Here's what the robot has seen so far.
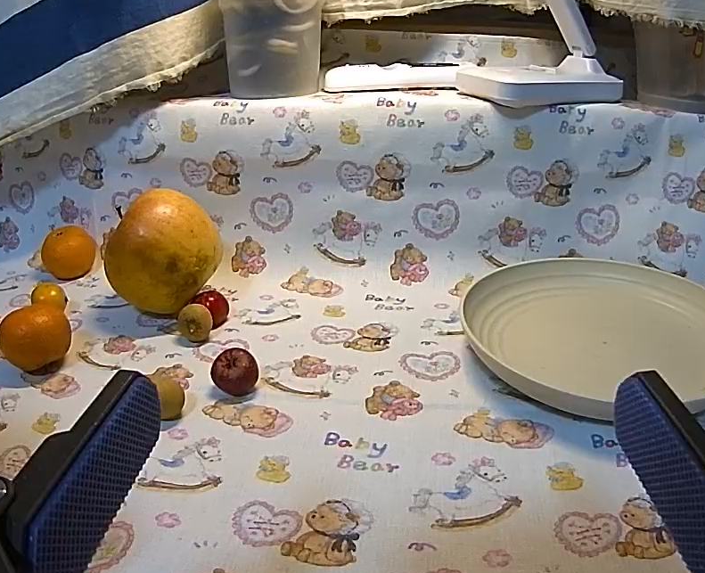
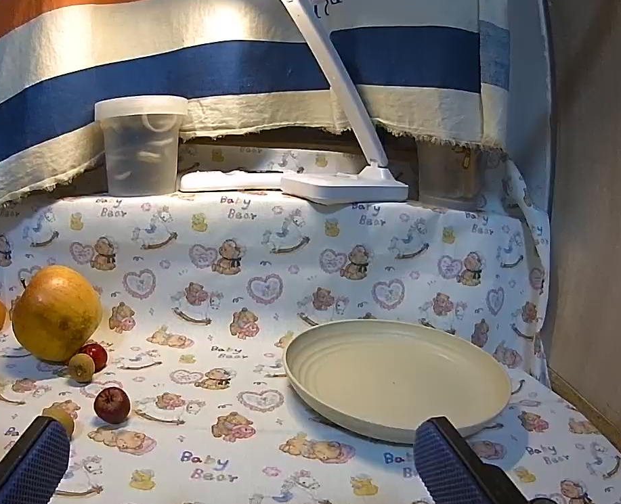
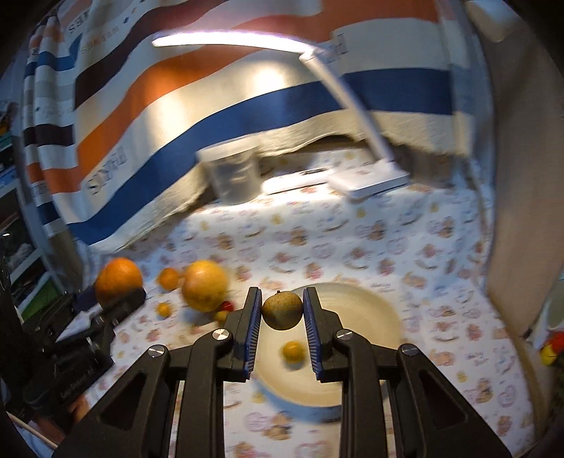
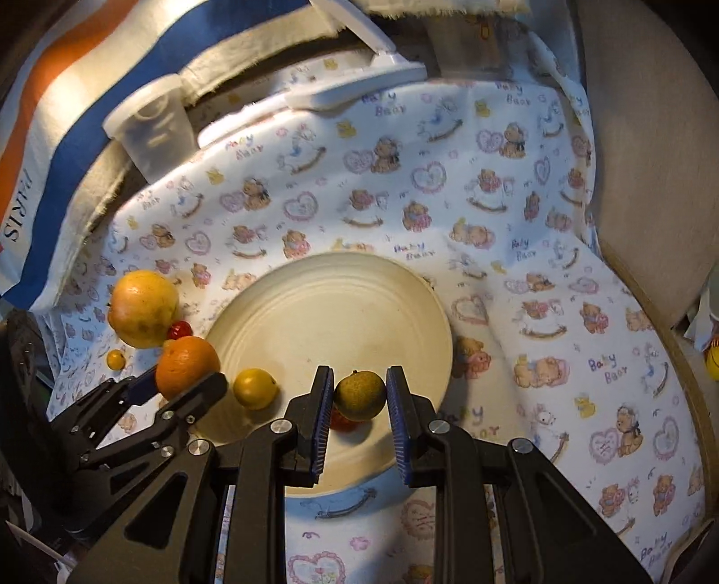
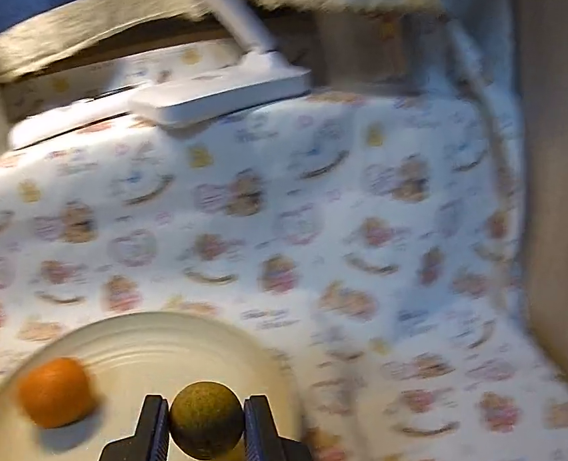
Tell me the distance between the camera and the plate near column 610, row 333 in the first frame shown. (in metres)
0.335 metres
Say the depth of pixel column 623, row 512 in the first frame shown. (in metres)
0.203 metres
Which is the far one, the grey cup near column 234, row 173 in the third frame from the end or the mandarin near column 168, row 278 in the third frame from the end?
the mandarin
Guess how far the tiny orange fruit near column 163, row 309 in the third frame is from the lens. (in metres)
0.337 metres
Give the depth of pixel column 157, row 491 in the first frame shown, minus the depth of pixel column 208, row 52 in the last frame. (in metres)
-0.135 metres
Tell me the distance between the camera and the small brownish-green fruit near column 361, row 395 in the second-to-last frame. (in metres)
0.108 metres
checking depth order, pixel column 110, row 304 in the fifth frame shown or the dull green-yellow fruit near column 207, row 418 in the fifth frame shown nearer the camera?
the dull green-yellow fruit near column 207, row 418 in the fifth frame shown
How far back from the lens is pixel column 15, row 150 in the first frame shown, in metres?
0.454 metres
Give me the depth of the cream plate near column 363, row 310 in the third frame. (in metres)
0.288 metres
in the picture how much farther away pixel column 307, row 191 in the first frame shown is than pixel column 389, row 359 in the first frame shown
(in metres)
0.095 metres
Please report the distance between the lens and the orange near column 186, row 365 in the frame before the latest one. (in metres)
0.146 metres
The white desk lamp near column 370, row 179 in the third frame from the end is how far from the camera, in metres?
0.303 metres
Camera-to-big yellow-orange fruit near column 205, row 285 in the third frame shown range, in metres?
0.306 metres
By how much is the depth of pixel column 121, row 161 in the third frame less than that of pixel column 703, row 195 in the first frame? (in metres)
0.075 metres
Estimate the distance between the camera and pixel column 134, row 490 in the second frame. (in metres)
0.193 metres
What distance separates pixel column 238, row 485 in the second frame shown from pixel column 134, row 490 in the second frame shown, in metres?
0.062 metres
